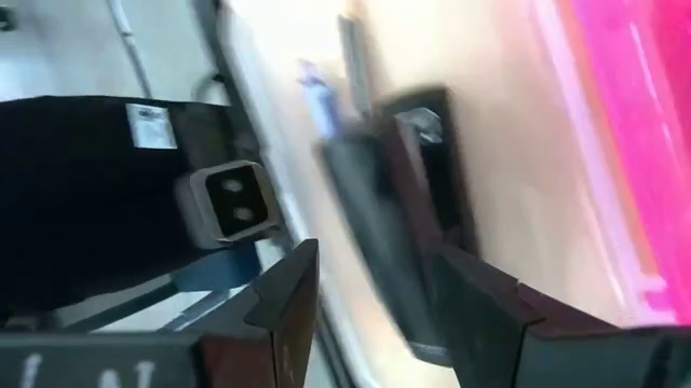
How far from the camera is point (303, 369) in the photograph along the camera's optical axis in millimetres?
82

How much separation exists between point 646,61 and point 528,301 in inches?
3.93

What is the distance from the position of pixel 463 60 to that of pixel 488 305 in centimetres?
10.9

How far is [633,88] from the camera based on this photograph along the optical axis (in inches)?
4.51

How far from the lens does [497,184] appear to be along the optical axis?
148 mm

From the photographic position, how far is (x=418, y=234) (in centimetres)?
13.9

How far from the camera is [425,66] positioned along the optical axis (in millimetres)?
155

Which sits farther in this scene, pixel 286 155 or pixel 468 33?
pixel 286 155

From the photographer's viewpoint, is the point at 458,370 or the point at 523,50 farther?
the point at 523,50

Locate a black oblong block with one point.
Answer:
[427,194]

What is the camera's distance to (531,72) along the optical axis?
0.428 ft

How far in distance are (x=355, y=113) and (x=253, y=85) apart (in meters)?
0.080

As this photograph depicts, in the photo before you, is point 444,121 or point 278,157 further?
point 278,157

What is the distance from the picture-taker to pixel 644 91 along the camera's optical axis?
4.47 inches

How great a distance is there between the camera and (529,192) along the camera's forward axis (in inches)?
5.55

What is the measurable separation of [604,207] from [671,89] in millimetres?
43

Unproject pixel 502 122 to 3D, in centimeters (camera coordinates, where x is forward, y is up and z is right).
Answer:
(14.1, 3.0, 6.3)

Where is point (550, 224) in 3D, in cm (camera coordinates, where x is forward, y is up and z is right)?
(14.0, -1.2, 8.2)
